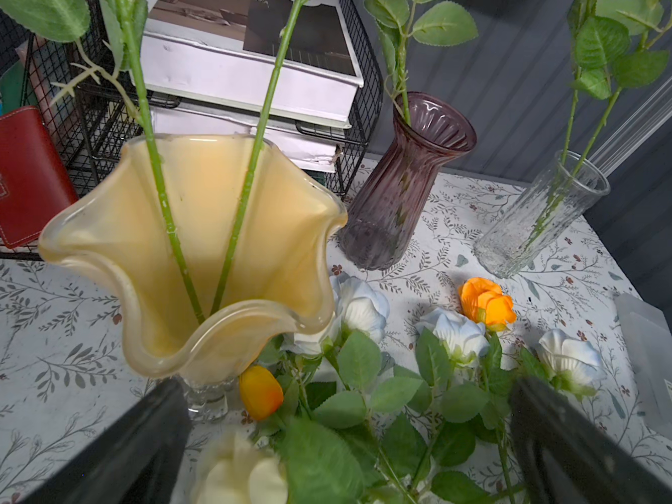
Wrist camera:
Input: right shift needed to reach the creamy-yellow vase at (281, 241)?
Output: No
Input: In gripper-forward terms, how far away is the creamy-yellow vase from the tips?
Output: 0.143 m
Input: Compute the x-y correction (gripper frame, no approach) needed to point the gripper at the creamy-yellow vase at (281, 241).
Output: 0.047 m to the left and 0.045 m down
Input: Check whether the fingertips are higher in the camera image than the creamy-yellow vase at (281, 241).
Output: No
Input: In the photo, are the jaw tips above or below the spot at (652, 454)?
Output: Above
